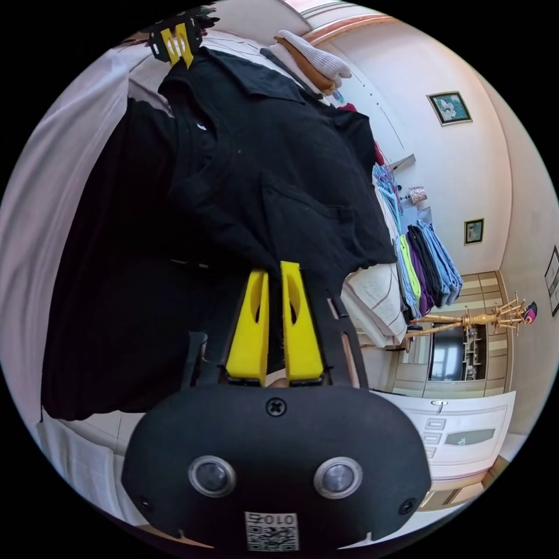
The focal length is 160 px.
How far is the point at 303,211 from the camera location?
23.0 cm

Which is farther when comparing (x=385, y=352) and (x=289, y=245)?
(x=385, y=352)

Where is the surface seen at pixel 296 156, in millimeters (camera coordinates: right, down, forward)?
(30, -217, 228)

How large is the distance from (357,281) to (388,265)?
19.6 cm

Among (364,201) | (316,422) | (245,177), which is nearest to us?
(316,422)

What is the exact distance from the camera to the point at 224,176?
15.3cm

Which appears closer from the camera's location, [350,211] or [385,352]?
[350,211]

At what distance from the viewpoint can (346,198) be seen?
0.32 m

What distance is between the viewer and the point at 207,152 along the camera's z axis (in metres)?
0.14

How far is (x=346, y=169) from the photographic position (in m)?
0.34

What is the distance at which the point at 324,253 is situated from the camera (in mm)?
258

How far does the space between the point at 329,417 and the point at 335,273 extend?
0.837 feet

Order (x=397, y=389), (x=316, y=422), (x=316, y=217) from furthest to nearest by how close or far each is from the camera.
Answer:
(x=397, y=389) → (x=316, y=217) → (x=316, y=422)

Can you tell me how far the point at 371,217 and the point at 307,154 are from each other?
10.92 inches

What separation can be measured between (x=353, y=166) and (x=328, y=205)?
0.27 m

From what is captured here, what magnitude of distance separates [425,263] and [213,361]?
0.86 meters

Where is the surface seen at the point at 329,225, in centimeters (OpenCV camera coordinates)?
(9.1, -10.8, 27.8)

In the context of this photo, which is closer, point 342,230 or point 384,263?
point 342,230

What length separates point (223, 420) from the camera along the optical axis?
0.04m

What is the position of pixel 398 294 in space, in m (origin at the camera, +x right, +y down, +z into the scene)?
(0.513, 0.044, 0.591)

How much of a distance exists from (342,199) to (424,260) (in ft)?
1.94

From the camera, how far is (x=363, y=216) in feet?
1.19

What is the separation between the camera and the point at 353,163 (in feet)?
1.30
